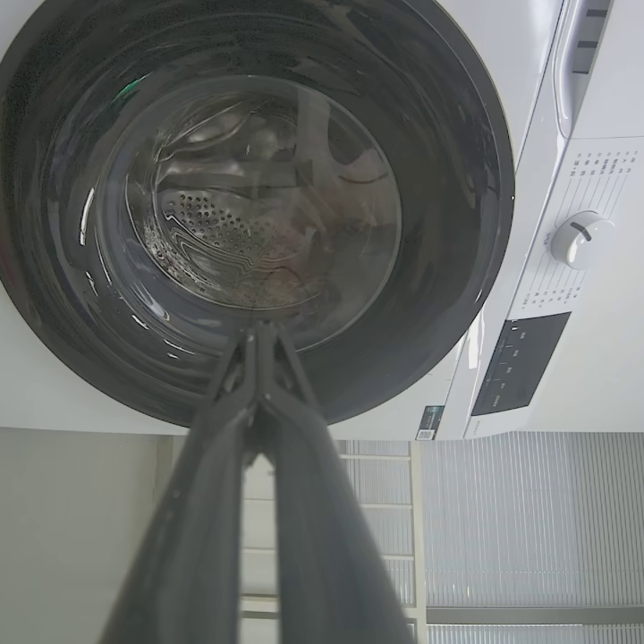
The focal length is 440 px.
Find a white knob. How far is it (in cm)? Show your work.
Location: (580, 238)
Endpoints: (567, 264), (597, 213)
Span in the image = sqrt((597 - 567)**2 + (264 - 213)**2) = 59 px
Actual span ~ 5.8 cm
Depth = focal length * actual span / span in the image = 440 * 5.8 / 59 = 43.3 cm
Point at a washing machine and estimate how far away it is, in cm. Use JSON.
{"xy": [128, 175], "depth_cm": 47.1}
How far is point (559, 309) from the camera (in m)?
0.508
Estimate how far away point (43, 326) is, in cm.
47.9
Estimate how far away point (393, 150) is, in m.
0.399
